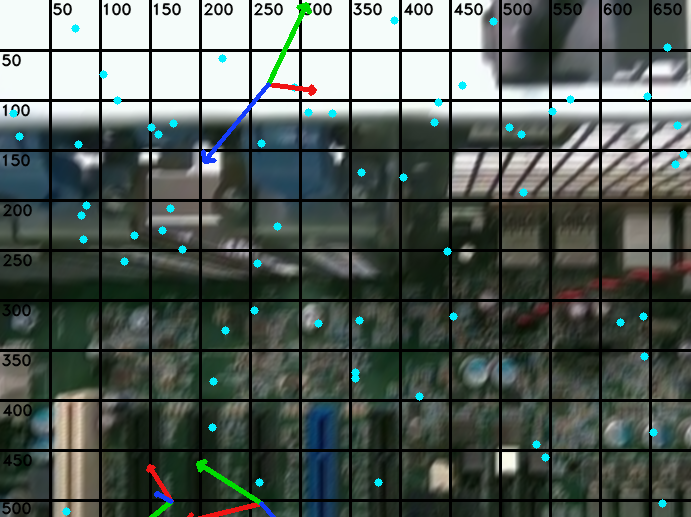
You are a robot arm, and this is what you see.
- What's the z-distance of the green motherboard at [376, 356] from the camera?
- 205 mm
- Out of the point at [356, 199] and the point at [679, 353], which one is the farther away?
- the point at [679, 353]
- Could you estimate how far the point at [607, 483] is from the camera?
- 191 mm
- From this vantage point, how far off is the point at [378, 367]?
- 205 mm
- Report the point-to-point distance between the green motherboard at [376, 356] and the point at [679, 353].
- 98 mm
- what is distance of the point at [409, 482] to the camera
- 199 mm
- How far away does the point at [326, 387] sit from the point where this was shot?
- 207 mm
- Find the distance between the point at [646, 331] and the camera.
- 194 mm
